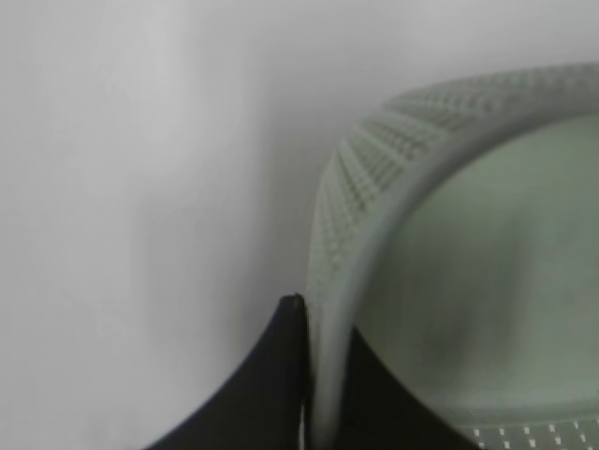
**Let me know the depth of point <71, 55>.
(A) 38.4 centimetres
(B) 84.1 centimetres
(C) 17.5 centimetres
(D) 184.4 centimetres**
C

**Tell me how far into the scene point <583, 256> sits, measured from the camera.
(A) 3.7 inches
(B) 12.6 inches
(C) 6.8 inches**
C

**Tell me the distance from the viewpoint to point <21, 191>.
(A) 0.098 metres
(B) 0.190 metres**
B

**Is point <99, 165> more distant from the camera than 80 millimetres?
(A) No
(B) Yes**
B

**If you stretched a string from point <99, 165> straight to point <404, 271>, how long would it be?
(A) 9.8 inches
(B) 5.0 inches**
B

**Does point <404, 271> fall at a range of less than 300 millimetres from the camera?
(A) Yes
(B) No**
A

